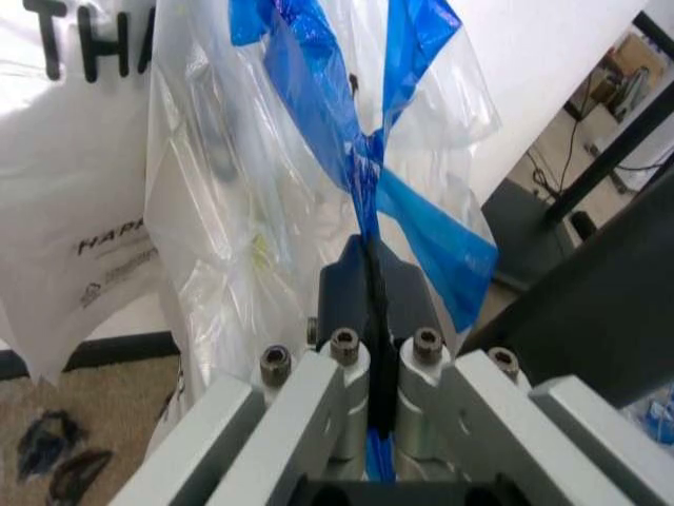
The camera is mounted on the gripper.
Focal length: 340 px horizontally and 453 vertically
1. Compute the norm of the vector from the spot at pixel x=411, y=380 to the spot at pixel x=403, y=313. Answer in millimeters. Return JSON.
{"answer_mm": 18}
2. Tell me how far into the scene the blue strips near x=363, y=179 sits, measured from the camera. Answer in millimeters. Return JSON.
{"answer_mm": 134}
